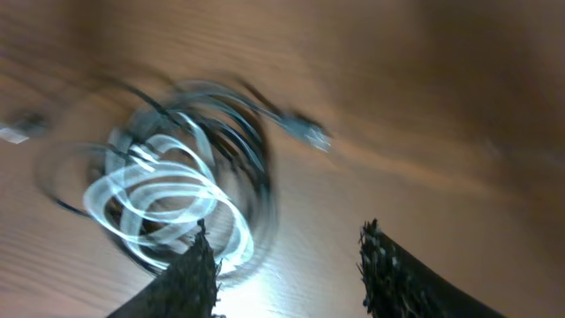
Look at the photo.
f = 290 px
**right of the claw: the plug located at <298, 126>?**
yes

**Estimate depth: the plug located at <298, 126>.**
~248 millimeters

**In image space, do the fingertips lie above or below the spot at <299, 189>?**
below

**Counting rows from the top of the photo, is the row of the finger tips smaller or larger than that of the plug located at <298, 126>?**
larger

